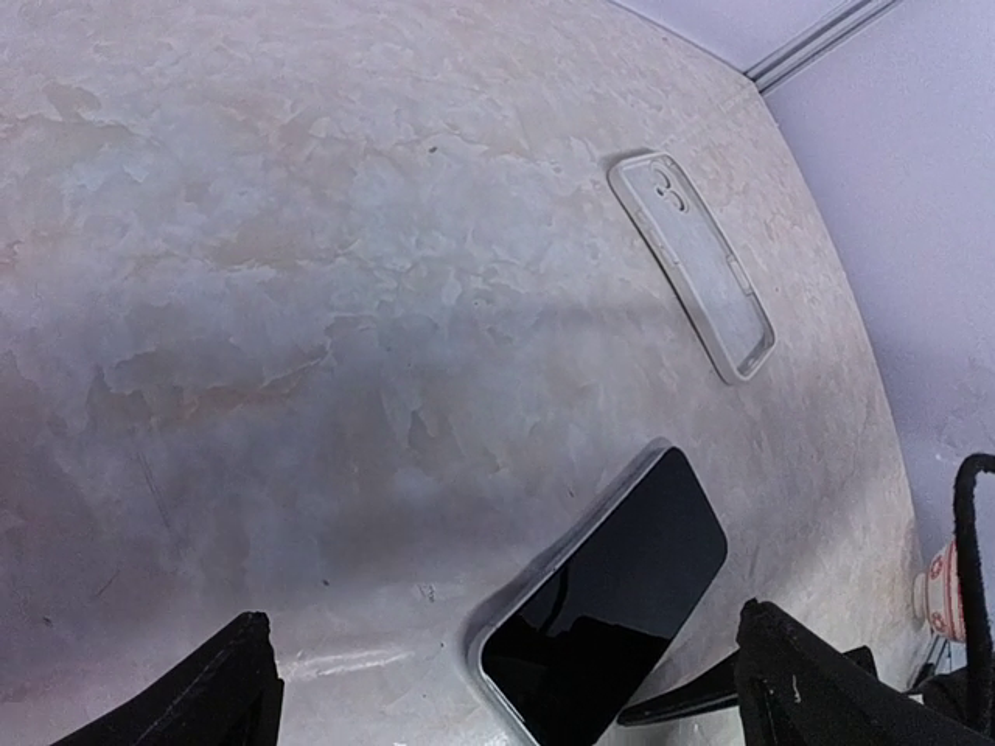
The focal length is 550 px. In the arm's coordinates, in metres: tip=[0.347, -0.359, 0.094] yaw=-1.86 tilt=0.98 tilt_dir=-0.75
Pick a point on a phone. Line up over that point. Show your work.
Phone: pixel (579, 637)
Where the gripper would land: (360, 618)
Offset right in the image ≈ 0.086 m
Offset up in the image ≈ -0.011 m
Image right, in the arm's axes = (cos(yaw), sin(yaw)) = (cos(-1.86), sin(-1.86)) = (-0.285, -0.958)
Image up, in the arm's axes = (-sin(yaw), cos(yaw)) = (0.958, -0.285)
Move = offset right × image right + offset up × image up = 0.086 × (-0.285, -0.958) + (-0.011) × (0.958, -0.285) = (-0.035, -0.079) m
Target = tip + move = (0.347, -0.359) + (-0.035, -0.079) = (0.312, -0.438) m
Length of the move = √((-0.035)² + (-0.079)²) = 0.086 m
Lined up already (within 0.02 m)? 0.086 ≥ 0.02, so no
